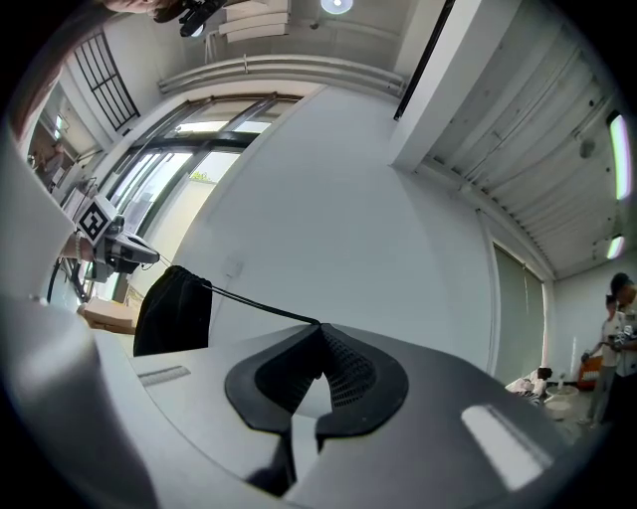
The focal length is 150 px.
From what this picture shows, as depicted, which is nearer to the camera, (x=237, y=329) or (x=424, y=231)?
(x=237, y=329)

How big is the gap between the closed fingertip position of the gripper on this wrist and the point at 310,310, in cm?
61.2

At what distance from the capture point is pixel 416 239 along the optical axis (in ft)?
2.92

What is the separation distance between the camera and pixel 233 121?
159.2 centimetres

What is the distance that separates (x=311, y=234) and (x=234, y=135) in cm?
173.8

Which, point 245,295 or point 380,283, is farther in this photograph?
point 380,283

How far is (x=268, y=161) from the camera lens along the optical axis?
3.183 feet

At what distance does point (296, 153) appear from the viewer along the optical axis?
102.8cm

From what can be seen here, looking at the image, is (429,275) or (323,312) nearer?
(323,312)

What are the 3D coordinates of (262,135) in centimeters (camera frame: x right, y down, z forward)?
(-50.9, -100.8, 107.8)

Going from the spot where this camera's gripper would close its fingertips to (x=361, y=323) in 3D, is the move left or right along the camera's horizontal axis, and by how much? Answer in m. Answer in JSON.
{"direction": "right", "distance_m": 0.211}

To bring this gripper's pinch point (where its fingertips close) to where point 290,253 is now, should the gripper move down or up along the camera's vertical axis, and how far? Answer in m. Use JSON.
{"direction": "up", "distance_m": 0.038}

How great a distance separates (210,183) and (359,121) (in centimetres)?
177.3

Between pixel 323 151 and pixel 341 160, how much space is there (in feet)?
0.55

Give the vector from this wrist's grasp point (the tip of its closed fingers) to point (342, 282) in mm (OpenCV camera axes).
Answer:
(121, 112, 629)

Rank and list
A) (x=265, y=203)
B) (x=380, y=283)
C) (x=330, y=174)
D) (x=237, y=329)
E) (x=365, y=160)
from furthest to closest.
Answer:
1. (x=365, y=160)
2. (x=330, y=174)
3. (x=265, y=203)
4. (x=380, y=283)
5. (x=237, y=329)

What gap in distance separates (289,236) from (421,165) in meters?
1.27

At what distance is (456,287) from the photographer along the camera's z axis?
811mm

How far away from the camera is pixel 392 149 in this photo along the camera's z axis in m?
1.14

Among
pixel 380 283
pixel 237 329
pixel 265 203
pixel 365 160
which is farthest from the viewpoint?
pixel 365 160

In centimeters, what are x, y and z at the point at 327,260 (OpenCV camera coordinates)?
(4.0, 5.6, 76.5)

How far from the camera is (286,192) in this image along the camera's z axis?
0.89 m

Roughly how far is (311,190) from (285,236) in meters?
0.35

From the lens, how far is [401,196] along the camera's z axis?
1.00 m

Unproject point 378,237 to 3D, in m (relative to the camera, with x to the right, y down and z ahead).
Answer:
(0.349, -0.077, 0.853)

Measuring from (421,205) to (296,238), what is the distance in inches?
38.77

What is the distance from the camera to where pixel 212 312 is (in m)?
0.60
